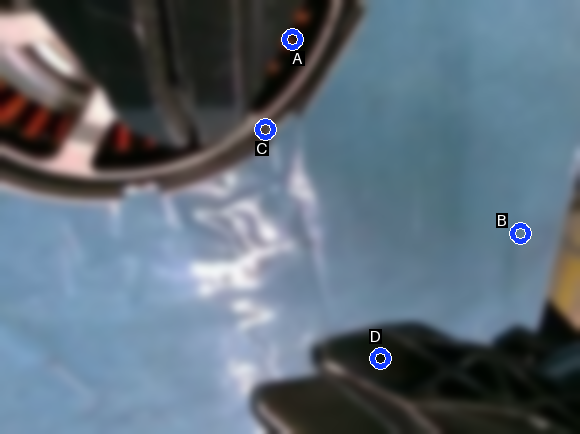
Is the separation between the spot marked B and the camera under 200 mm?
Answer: no
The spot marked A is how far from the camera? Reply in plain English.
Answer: About 123 mm.
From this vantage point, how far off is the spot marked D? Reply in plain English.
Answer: That's 112 mm.
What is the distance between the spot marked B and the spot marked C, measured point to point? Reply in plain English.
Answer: Close to 174 mm.
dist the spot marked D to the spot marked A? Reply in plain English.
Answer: It comes to 67 mm.
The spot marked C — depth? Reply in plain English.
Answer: I'd estimate 128 mm.
